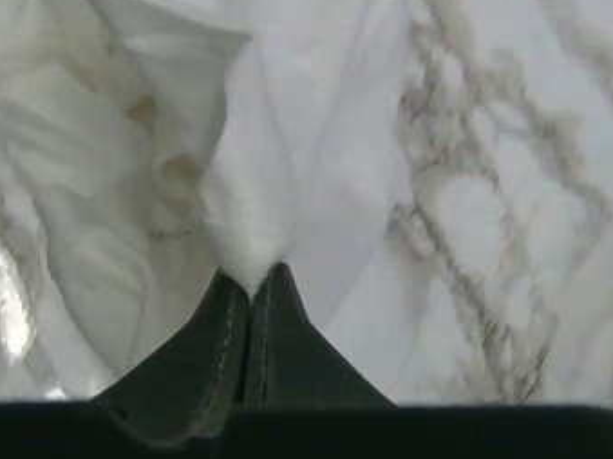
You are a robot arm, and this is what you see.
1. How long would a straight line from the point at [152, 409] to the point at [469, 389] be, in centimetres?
39.5
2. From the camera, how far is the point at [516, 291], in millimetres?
443
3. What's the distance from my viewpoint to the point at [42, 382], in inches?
15.1
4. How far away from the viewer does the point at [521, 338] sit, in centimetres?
44.9
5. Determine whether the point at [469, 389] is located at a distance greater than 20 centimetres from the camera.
yes
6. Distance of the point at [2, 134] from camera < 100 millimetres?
no
